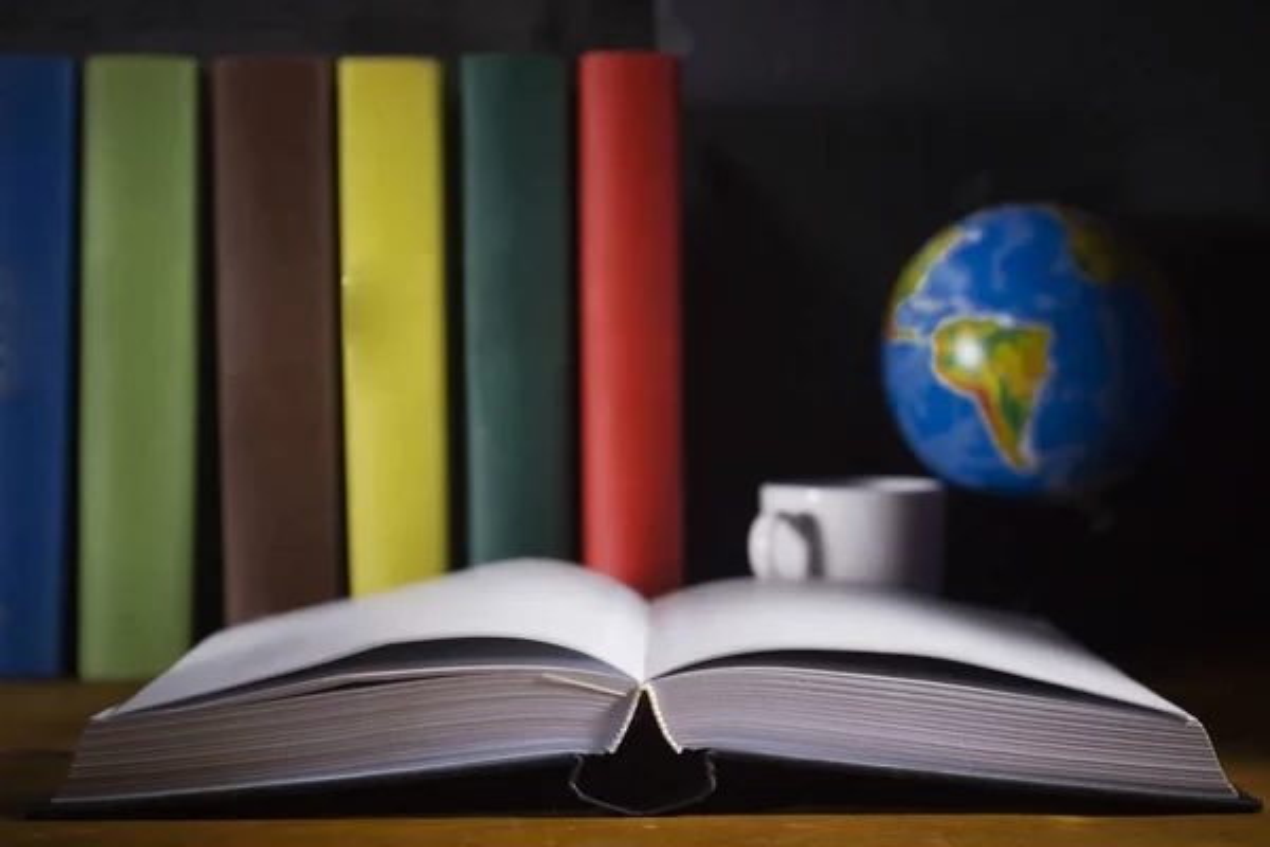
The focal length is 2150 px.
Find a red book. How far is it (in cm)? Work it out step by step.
Position in the image: (629, 316)
Edge pixels: (625, 53), (633, 587)
Size in the image = √((633 - 625)² + (587 - 53)²) = 534 px
True size ≈ 20.0 cm
Depth = focal length · true size / size in the image = 2150 · 20.0 / 534 = 80.5 cm
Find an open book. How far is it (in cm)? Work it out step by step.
Position in the image: (612, 663)
Edge pixels: (87, 731), (1196, 723)
Size in the image = √((1196 - 87)² + (731 - 723)²) = 1109 px
True size ≈ 32.3 cm
Depth = focal length · true size / size in the image = 2150 · 32.3 / 1109 = 62.6 cm
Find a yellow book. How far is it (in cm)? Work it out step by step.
Position in the image: (394, 320)
Edge pixels: (390, 58), (398, 583)
Size in the image = √((398 - 390)² + (583 - 58)²) = 525 px
True size ≈ 19.6 cm
Depth = focal length · true size / size in the image = 2150 · 19.6 / 525 = 80.3 cm
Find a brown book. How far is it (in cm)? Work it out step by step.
Position in the image: (276, 333)
Edge pixels: (271, 58), (280, 608)
Size in the image = √((280 - 271)² + (608 - 58)²) = 550 px
True size ≈ 20.4 cm
Depth = focal length · true size / size in the image = 2150 · 20.4 / 550 = 79.7 cm
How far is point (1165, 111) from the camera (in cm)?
91.2
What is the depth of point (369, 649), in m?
0.647
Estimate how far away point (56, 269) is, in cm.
79.5
